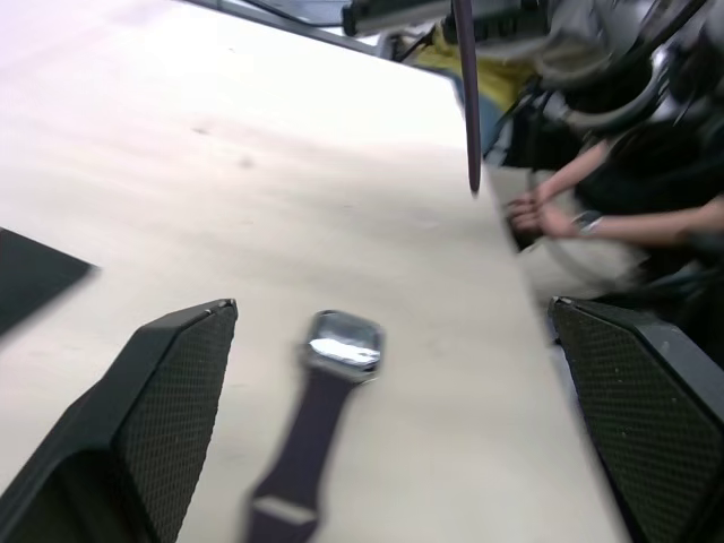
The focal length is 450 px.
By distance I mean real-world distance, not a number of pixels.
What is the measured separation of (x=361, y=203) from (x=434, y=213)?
5.7cm

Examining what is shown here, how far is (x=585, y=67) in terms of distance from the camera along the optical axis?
26.3cm

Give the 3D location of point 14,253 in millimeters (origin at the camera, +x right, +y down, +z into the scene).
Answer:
(-165, -8, 207)

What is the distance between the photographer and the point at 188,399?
2.93 inches

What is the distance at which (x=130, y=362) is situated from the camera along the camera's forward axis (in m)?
0.066

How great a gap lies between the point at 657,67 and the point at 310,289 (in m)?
0.268

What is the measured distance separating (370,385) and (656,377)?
0.143 metres

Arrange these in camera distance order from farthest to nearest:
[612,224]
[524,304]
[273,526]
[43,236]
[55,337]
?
[612,224]
[524,304]
[43,236]
[55,337]
[273,526]

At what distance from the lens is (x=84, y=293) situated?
202 mm

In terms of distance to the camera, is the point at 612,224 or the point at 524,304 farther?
the point at 612,224

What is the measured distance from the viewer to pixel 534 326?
0.259 m

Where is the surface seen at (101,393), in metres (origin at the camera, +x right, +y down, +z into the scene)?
(-0.036, 0.017, 0.061)

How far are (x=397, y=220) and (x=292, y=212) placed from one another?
74mm

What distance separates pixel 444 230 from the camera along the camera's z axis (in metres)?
0.316

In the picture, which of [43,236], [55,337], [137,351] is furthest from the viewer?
[43,236]

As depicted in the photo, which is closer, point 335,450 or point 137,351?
point 137,351

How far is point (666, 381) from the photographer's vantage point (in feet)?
0.216

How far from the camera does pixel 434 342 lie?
23.0 centimetres

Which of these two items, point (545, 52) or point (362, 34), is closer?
point (362, 34)

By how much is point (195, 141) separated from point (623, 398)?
32.7 cm

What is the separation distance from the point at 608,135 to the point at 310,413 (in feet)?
0.939

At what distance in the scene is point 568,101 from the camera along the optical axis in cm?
30.6

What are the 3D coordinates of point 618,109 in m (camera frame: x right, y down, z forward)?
(0.176, -0.111, 0.302)
